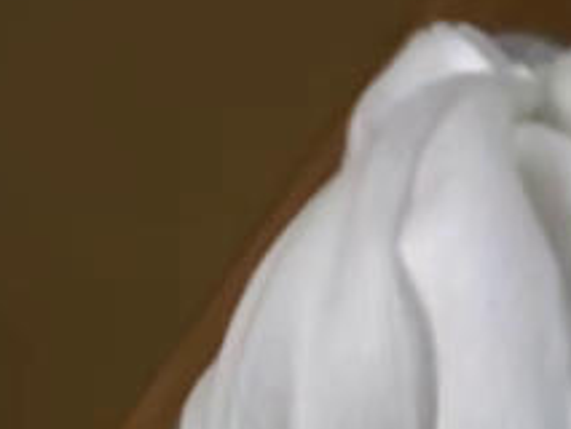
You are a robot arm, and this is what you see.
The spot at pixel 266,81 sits 48.0cm from the camera.
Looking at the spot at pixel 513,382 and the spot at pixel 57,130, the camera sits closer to the spot at pixel 513,382.
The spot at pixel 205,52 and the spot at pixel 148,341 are 17.1cm apart.
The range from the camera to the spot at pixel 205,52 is 45.0cm.
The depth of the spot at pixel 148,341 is 50.8cm.
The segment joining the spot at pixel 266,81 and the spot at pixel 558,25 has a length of 15.6cm.
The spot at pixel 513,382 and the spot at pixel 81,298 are 41.1cm apart.
